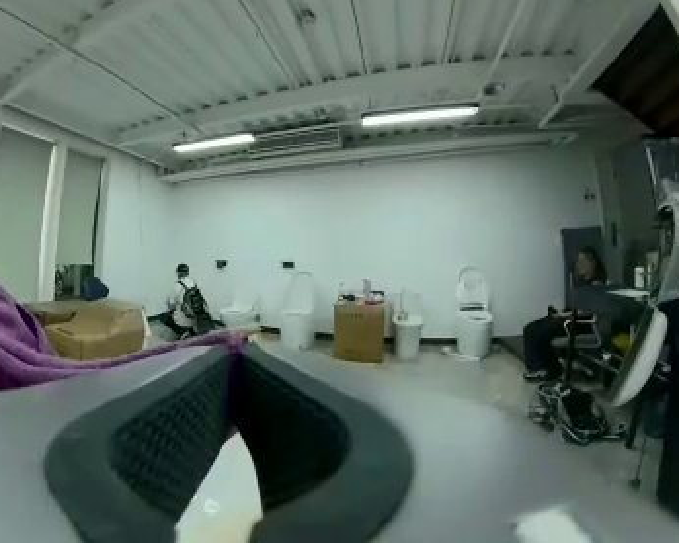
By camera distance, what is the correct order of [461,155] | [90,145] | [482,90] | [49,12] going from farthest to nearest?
[461,155]
[90,145]
[482,90]
[49,12]

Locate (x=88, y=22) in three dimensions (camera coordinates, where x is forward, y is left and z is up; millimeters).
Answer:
(1094, 1686, 1771)

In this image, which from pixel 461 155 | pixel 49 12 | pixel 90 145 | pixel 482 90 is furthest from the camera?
pixel 461 155

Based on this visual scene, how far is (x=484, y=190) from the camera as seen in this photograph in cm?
417.2

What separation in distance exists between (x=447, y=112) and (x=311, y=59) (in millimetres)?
1495

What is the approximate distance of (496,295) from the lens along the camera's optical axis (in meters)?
4.280

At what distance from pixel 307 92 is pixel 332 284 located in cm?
272.0

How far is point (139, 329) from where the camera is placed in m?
2.521

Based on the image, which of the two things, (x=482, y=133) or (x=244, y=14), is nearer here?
(x=244, y=14)

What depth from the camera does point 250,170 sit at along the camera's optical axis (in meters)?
4.554

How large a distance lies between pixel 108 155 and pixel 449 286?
5360mm

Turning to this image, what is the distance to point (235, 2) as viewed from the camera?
4.678 feet

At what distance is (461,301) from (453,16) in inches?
133.83

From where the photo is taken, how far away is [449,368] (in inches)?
140.14

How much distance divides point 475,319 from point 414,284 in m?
0.924

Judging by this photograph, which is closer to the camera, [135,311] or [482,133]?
[135,311]

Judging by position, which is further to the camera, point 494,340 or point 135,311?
point 494,340

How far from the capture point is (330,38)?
2.019 m

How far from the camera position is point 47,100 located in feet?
6.141

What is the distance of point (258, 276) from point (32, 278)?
10.839 ft

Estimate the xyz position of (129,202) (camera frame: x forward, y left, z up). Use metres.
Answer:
(3.790, 3.284, 1.005)

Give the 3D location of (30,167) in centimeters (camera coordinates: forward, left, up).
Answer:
(208.4, 362.6, 109.6)

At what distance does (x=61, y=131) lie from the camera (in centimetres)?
236.0
